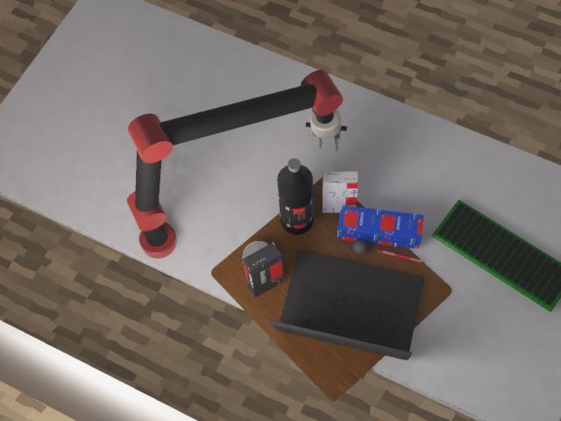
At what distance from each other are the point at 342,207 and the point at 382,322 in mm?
318

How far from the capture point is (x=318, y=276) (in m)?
2.36

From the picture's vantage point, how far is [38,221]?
3.25 m

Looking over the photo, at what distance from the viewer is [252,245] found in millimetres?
2384

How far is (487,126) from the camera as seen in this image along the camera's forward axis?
11.020 feet

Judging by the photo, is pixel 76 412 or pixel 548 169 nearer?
pixel 548 169

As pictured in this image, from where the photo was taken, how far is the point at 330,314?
2.31m

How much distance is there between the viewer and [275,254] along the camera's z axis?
221.1cm

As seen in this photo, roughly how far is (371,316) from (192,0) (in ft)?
6.08

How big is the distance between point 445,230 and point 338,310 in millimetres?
361

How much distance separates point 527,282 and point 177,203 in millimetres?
948

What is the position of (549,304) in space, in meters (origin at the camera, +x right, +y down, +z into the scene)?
(0.680, 0.238, 2.306)

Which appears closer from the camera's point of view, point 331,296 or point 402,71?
point 331,296

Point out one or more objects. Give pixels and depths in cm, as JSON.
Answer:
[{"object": "box", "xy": [338, 189], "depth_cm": 233.5}, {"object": "laptop", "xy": [351, 304], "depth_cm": 232.4}]

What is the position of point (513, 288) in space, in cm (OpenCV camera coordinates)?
(59.8, 20.2, 234.4)

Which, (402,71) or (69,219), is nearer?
(69,219)

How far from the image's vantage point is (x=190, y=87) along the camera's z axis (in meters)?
2.65

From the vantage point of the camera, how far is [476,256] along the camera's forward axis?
2.37m
